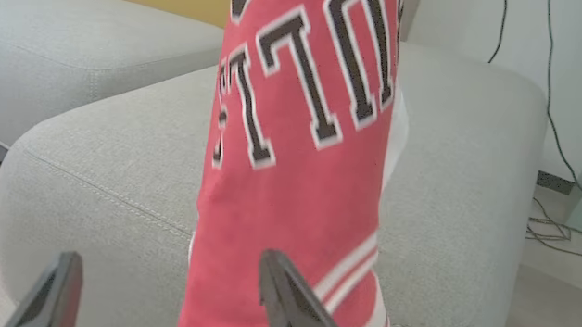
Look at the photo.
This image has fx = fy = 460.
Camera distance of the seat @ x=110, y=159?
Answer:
0.467 m.
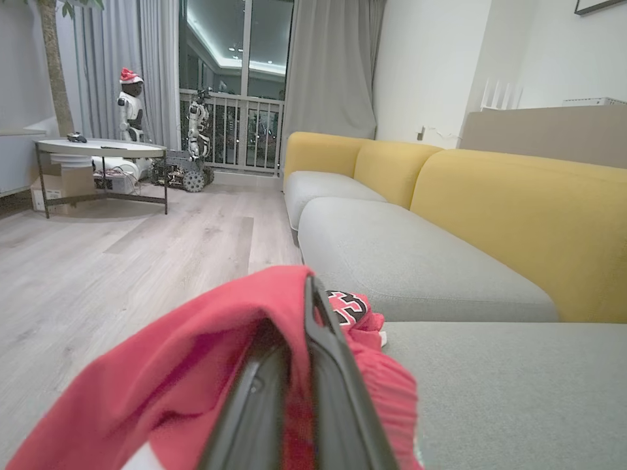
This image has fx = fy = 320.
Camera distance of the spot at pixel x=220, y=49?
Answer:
3.821 m.
